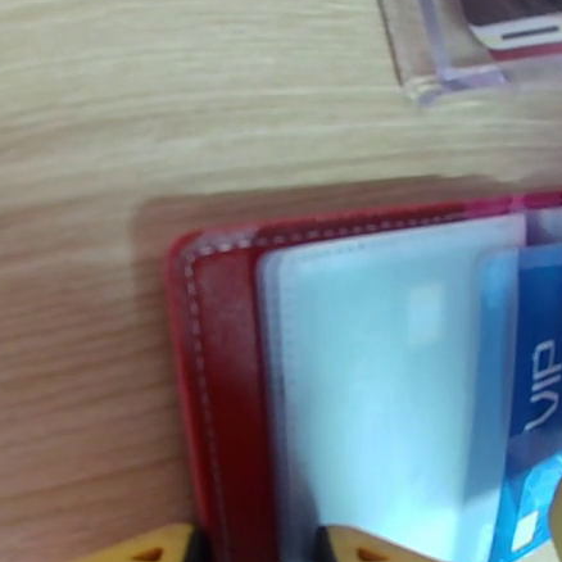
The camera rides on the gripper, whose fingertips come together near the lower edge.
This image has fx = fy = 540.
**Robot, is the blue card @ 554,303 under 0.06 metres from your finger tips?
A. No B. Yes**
A

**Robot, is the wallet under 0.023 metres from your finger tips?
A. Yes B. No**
B

